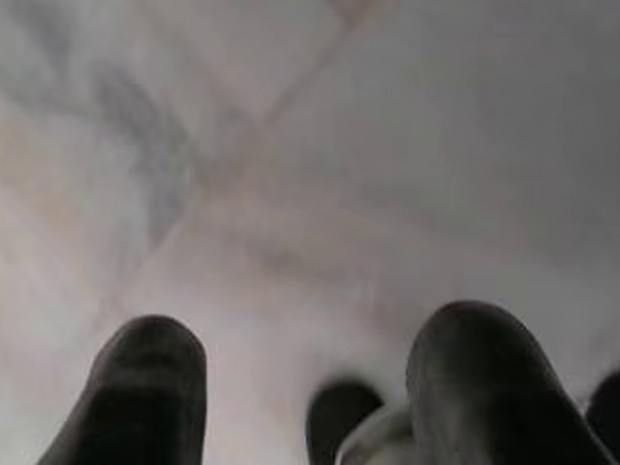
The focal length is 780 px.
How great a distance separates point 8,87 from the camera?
2.098ft

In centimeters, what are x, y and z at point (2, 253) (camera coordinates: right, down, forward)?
(-24.9, 1.7, 62.5)

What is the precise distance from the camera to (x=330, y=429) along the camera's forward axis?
60.0 cm

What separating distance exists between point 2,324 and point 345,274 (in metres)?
0.279

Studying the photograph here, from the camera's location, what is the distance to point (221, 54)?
64.8 cm

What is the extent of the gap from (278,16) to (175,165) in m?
0.146

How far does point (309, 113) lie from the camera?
646 mm

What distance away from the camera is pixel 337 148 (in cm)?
64.4

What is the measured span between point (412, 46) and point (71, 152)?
28.7 cm

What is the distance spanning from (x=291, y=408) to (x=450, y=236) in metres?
0.187

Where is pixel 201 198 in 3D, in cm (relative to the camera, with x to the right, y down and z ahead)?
(-8.8, -2.7, 63.6)

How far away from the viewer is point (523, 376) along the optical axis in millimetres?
82

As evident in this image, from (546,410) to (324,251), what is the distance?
0.560 m

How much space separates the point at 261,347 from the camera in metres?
0.626

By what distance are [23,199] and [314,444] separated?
304mm

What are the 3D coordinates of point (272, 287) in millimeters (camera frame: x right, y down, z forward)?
(-31, 45, 631)

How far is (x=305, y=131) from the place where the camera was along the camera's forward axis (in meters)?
0.645

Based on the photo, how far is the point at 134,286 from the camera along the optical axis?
0.627 metres
